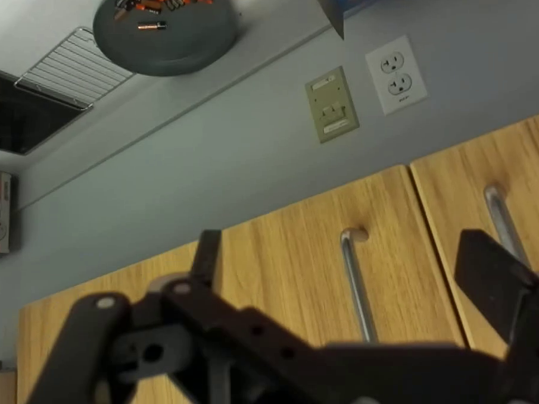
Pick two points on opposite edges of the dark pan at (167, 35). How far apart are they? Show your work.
Actual size ≈ 25.8 cm
Edges: (93, 22), (234, 40)
Apparent size = √((234 - 93)² + (40 - 22)²) = 142 px
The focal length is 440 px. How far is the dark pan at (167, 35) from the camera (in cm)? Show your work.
Distance from the camera = focal length × actual size / apparent size = 440 × 25.8 / 142 = 79.9 cm
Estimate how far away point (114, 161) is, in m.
1.029
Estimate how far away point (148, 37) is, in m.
0.815
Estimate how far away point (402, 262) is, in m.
0.256
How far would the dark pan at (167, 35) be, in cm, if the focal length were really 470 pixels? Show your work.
Distance from the camera = focal length × actual size / apparent size = 470 × 25.8 / 142 = 85.4 cm
